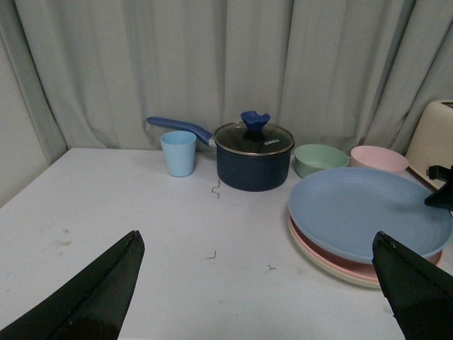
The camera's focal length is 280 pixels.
How far does the arm still need to advance before the fingertips are even with the blue plate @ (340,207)? I need it in mm. Just the number.
325
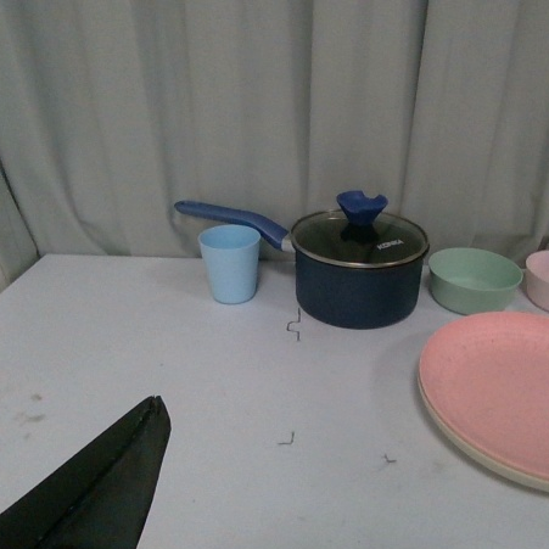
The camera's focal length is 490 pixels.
How far does the arm still need to advance before the fingertips are even with the pink plate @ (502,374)? I need it in mm. Just the number.
316
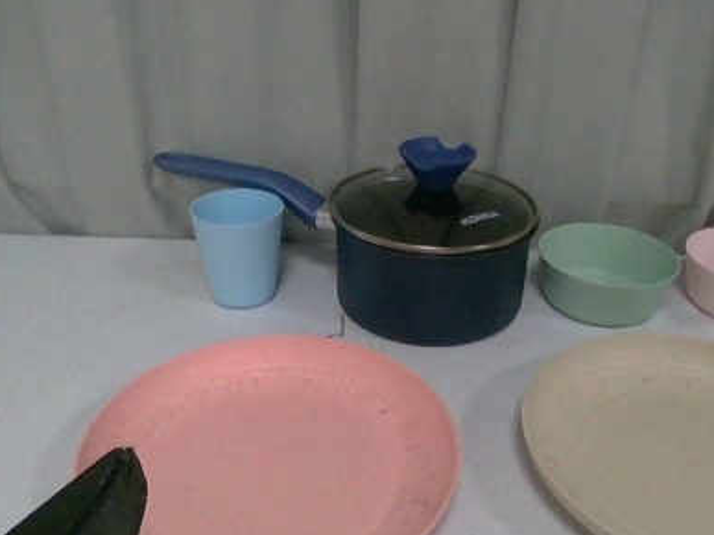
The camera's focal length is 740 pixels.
How far does the arm still need to advance before the fingertips are even with the pink plate @ (297,454)? I need it in mm. Just the number.
279
